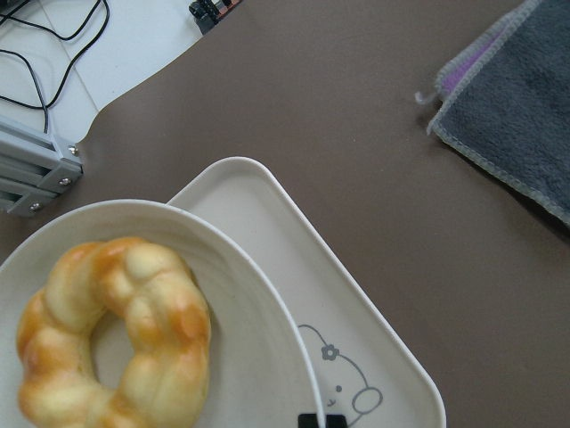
- For this image, determine the depth of the tray at <356, 339>. Reply in plain English.
- Roughly 248 mm.
- Camera distance of pixel <311, 176>? Reply in plain English.
- Roughly 276 mm.
- Find a donut. Give the pixel, then the depth in millimeters.
- <117, 331>, 211 mm
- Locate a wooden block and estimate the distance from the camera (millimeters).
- I can't answer that: there isn't a wooden block in the photo.
